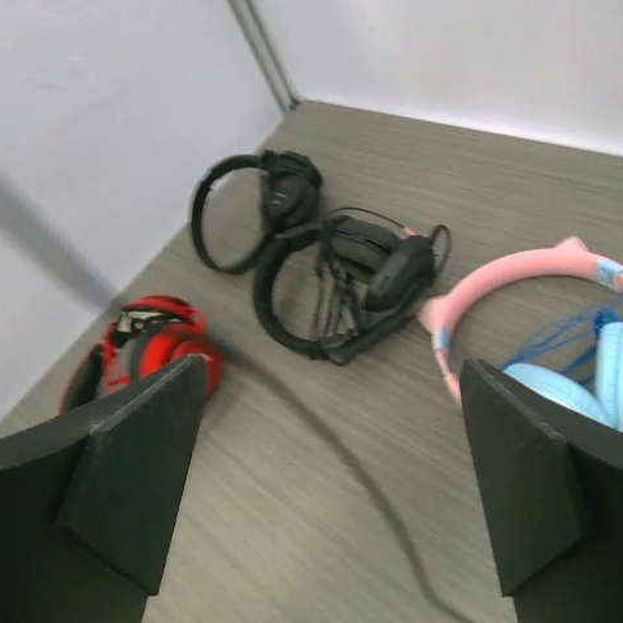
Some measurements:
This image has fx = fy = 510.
1. To get the earcup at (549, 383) closer to the gripper, should someone slide it right or left in the camera image?
A: left B: right
A
2. On a centred gripper, which side is a bumper pad against the headband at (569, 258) least needed, right or left?
A: right B: left
B
3. If the image centre were the origin and the x-axis pointed right, would the earcup's x value be negative or positive?
A: positive B: negative
A
4. If air were blown at the headband from the outside inward toward the photo's middle, which way would the headband be pushed, left or right?
A: right B: left
B
